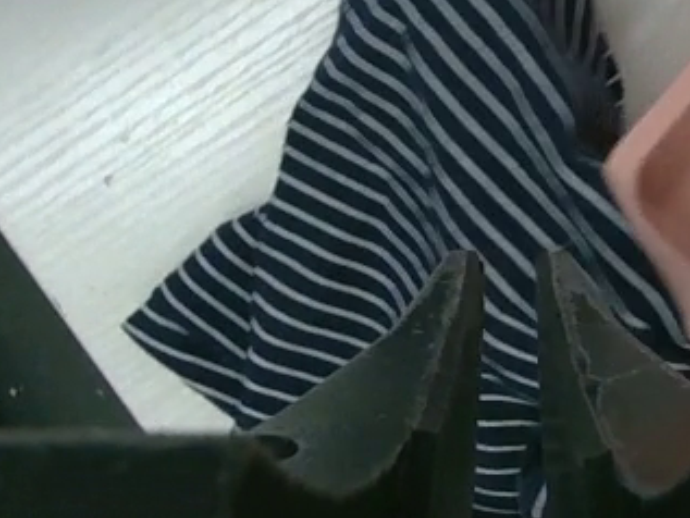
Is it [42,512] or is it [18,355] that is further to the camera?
[18,355]

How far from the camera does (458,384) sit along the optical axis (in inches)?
4.13

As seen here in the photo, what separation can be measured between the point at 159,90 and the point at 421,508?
0.216m

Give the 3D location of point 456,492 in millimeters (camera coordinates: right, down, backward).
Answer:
(13, 26, -106)

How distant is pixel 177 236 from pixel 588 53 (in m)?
0.127

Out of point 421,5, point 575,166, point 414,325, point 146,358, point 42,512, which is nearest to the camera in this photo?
point 42,512

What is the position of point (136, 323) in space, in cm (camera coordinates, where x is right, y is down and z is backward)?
(-5.5, 1.7, -27.5)

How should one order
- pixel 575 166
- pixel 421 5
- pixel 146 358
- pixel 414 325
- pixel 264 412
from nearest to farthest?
pixel 414 325 < pixel 575 166 < pixel 421 5 < pixel 264 412 < pixel 146 358

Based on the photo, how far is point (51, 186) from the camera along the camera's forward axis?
0.920 feet

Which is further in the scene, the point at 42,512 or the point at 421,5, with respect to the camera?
the point at 421,5

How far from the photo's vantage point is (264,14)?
26.4 cm

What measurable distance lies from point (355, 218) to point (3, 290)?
109mm

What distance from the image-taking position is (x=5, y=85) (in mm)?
279

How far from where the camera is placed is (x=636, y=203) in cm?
17.5

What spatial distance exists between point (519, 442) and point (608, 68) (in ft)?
0.320

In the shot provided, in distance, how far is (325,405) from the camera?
3.52 inches

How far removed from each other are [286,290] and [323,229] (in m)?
0.019

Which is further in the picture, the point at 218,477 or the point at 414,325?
the point at 414,325

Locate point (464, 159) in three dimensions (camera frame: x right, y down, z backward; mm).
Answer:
(29, -23, -220)

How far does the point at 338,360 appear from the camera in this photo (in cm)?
25.8

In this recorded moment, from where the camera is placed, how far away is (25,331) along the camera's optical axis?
0.950 feet

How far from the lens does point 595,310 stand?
112 millimetres

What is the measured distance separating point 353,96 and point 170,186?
67 millimetres
